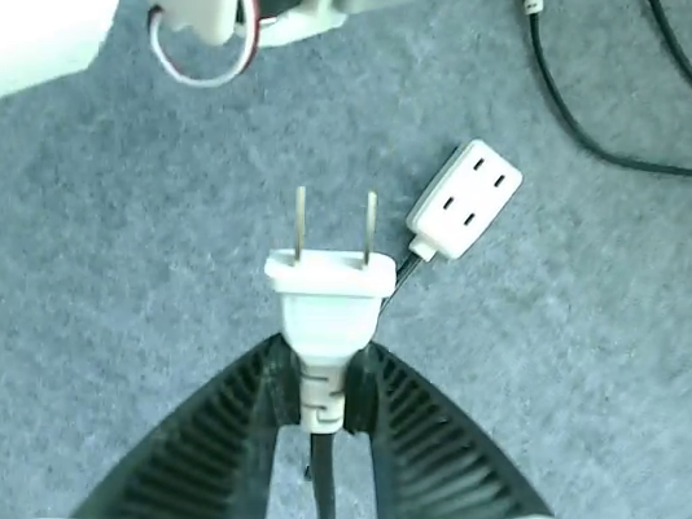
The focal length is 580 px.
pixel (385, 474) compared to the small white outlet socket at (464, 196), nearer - pixel (385, 474)
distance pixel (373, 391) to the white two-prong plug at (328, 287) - 23 millimetres
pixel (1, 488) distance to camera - 265 millimetres
